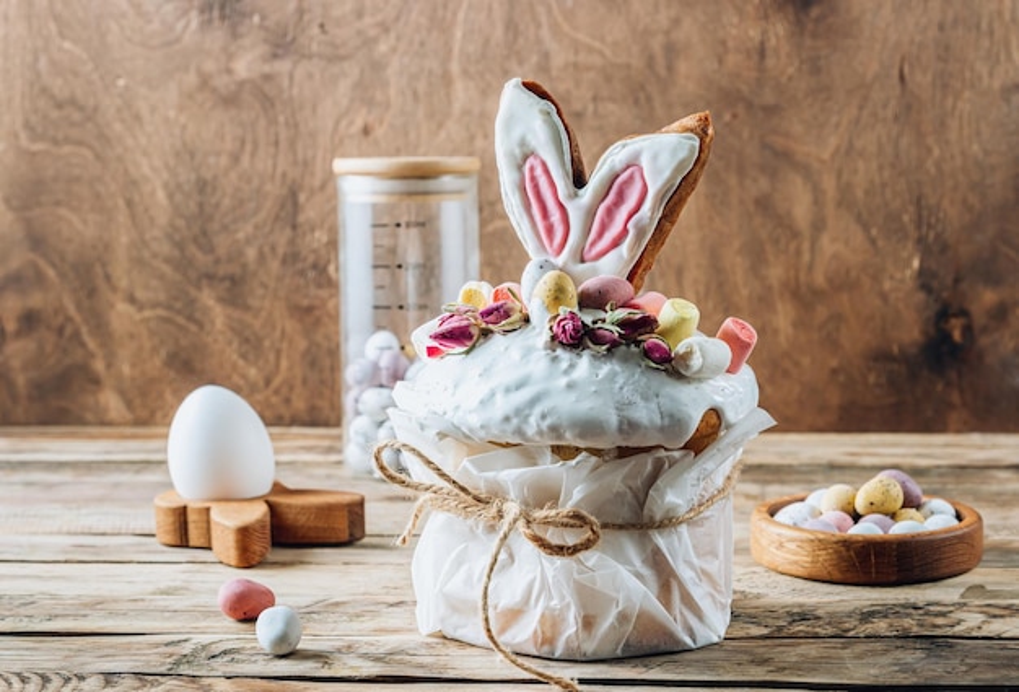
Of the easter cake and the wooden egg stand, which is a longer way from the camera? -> The wooden egg stand
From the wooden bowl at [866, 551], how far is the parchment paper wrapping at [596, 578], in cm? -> Roughly 16.1 centimeters
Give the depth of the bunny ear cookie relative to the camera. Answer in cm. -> Roughly 89.7 centimeters
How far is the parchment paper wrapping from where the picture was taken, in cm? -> Roughly 86.9 centimeters
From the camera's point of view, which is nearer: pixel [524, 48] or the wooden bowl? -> The wooden bowl
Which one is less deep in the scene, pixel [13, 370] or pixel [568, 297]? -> Pixel [568, 297]
